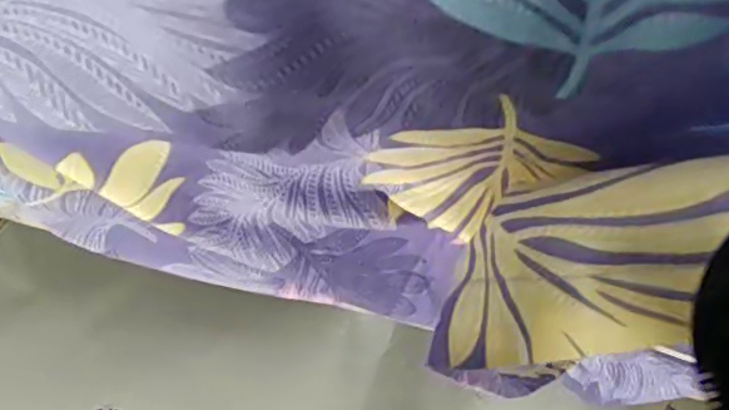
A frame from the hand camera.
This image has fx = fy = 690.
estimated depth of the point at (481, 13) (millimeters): 127
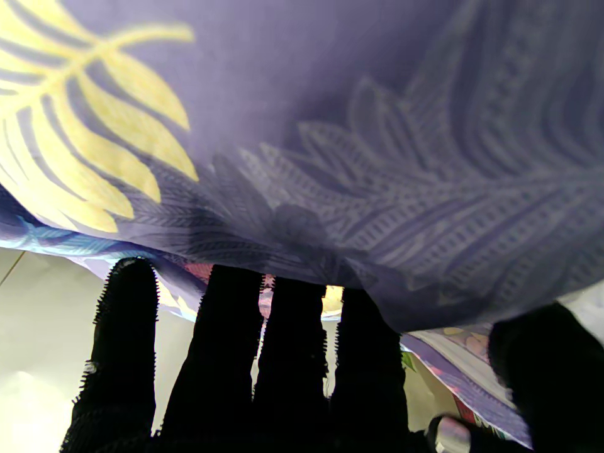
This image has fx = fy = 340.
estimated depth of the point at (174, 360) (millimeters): 665
